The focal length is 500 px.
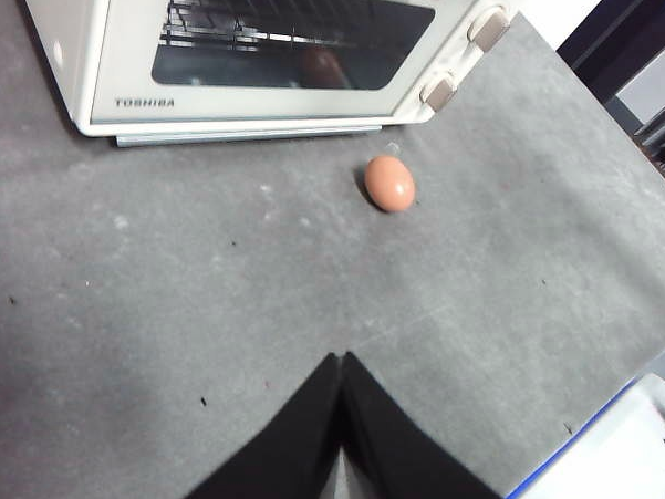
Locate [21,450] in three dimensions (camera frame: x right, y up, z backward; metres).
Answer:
(-0.159, -0.103, -0.261)

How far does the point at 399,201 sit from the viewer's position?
48.1 cm

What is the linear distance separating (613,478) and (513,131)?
18.60 inches

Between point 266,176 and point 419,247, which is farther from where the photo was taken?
point 419,247

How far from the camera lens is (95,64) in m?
0.31

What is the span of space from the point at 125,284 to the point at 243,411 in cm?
11.3

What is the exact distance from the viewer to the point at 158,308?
1.104 feet

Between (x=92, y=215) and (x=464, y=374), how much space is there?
317 mm

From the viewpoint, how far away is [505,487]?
1.262ft

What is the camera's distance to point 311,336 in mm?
379

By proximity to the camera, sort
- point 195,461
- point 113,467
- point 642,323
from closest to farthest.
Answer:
point 113,467, point 195,461, point 642,323

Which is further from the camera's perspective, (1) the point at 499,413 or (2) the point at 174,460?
(1) the point at 499,413

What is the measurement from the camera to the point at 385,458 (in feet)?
0.24

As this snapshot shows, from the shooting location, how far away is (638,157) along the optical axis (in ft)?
2.97

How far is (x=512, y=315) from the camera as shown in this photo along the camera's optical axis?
0.50 meters

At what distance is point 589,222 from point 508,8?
0.35 metres

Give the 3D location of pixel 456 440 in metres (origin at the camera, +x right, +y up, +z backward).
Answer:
(0.095, -0.147, -0.388)

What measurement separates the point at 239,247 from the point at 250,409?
126 mm

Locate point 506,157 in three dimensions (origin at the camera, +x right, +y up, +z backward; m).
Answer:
(0.234, 0.124, -0.672)

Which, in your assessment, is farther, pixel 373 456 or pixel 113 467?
pixel 113 467

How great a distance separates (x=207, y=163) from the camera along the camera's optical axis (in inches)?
16.75

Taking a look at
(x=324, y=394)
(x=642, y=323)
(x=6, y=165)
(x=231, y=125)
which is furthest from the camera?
(x=642, y=323)

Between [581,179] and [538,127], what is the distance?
0.341 ft
